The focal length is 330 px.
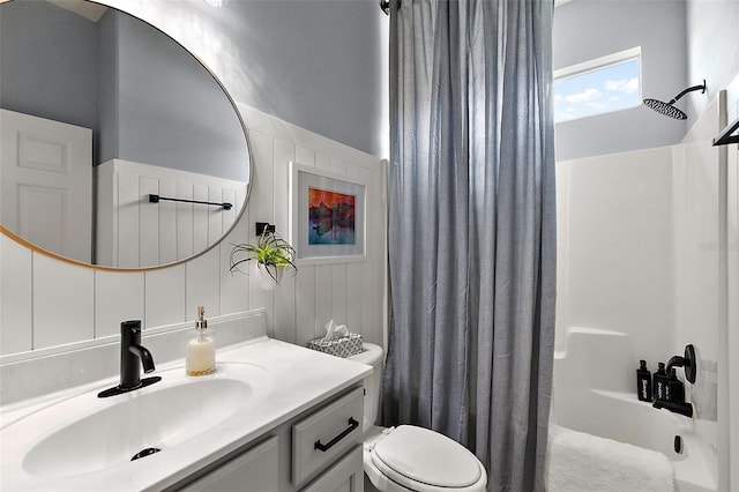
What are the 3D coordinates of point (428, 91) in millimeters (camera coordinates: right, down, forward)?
(332, -860, 1849)

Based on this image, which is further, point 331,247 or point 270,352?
point 331,247

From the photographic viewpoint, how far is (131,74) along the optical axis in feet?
3.10

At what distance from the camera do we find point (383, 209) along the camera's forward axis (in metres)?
2.06

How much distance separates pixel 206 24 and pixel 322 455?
142 centimetres

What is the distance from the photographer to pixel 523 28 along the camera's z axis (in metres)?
1.54

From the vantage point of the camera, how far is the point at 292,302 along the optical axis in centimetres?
147

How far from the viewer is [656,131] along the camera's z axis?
204 cm

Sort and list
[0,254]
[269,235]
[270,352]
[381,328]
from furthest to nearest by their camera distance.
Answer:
[381,328] → [269,235] → [270,352] → [0,254]

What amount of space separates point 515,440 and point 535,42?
5.99 feet

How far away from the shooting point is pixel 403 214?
190cm

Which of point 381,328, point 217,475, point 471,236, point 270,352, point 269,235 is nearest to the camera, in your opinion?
point 217,475

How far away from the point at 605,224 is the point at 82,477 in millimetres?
2486

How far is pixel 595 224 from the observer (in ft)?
6.79

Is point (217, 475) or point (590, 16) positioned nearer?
point (217, 475)

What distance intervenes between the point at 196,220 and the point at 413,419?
60.4 inches

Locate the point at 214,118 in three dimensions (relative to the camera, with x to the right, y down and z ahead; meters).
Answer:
(-0.53, -0.44, 1.14)

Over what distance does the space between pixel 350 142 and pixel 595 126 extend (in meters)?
1.68

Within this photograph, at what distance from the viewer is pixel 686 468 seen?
52.9 inches

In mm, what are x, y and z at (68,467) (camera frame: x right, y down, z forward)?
(-601, 442, 663)

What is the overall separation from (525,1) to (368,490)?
2397mm

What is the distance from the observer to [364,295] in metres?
1.91

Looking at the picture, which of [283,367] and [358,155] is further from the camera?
[358,155]
